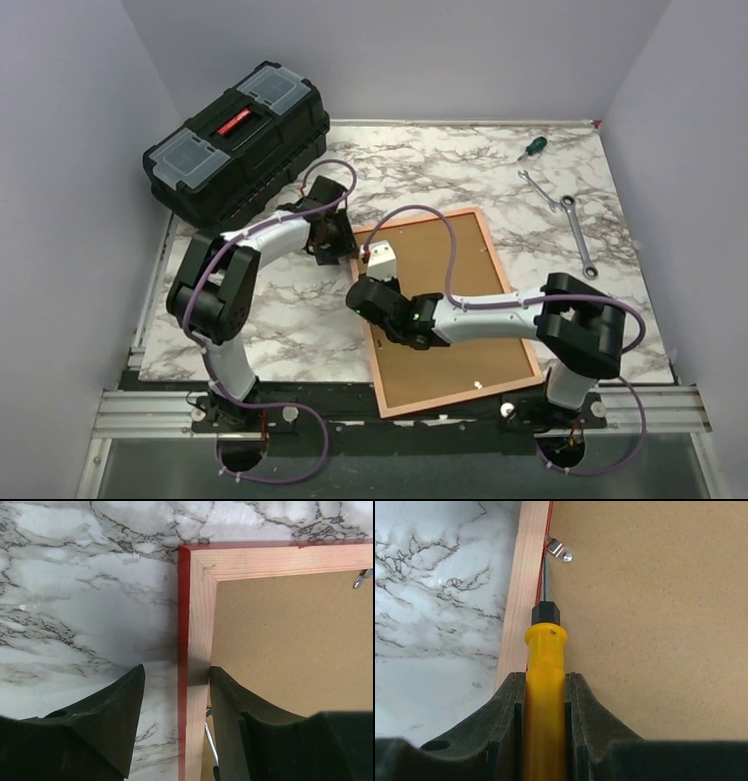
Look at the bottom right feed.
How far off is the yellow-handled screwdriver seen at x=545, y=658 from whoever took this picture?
135 mm
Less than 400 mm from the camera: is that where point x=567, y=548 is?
yes
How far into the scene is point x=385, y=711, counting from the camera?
200 mm
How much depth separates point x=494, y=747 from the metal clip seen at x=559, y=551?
120 mm
